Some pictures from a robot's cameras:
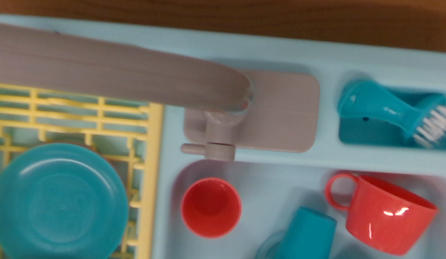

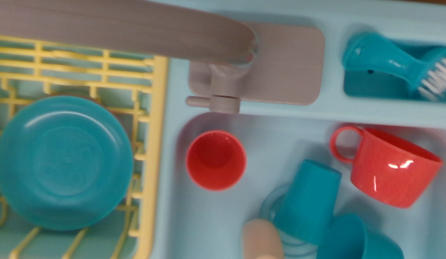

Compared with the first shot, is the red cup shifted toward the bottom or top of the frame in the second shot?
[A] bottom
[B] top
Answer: B
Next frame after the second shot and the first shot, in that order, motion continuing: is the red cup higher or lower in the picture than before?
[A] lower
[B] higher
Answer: A
